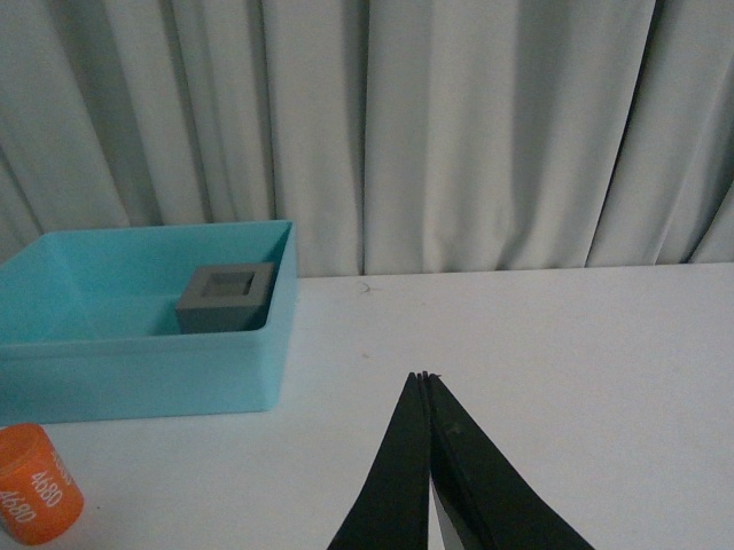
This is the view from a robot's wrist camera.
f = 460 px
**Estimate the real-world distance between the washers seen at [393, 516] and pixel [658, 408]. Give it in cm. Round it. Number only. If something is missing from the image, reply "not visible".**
not visible

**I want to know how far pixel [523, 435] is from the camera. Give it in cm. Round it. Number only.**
42

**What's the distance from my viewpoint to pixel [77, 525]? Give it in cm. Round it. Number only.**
35

